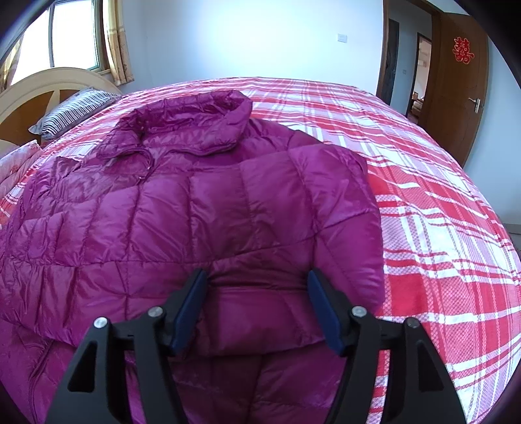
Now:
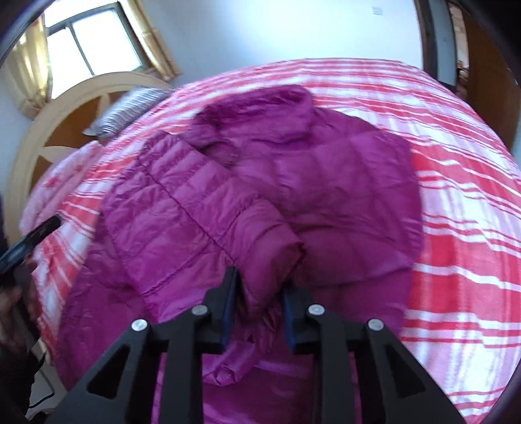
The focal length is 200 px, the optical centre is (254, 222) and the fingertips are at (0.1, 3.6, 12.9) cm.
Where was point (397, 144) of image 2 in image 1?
[350, 161]
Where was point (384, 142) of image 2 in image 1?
[334, 158]
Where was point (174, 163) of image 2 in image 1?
[74, 174]
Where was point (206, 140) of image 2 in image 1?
[123, 148]
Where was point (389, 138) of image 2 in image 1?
[341, 152]
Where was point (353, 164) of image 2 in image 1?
[290, 188]
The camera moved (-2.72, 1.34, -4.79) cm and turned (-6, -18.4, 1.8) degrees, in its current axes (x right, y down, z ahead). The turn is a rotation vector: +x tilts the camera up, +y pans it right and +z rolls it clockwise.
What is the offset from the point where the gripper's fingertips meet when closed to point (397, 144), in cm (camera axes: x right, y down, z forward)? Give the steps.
Same point in image 1: (350, 161)
Lens distortion: too large to triangulate
Depth ~ 16.7 cm
Right of the camera ~ 15.8 cm
Down from the camera ~ -8.6 cm
From the fingertips = (right, down, depth) - fingertips = (15.8, -8.6, 16.7) - (0.1, 3.6, 12.9) = (15.7, -12.2, 3.8) cm
Between the fingers? no
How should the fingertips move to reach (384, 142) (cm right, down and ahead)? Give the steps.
Same point in image 1: (334, 158)
Lens distortion: too large to triangulate
Depth ~ 17.1 cm
Right of the camera ~ 14.1 cm
Down from the camera ~ -8.7 cm
From the fingertips = (right, down, depth) - fingertips = (14.1, -8.7, 17.1) - (0.1, 3.6, 12.9) = (14.0, -12.3, 4.2) cm
Between the fingers? no
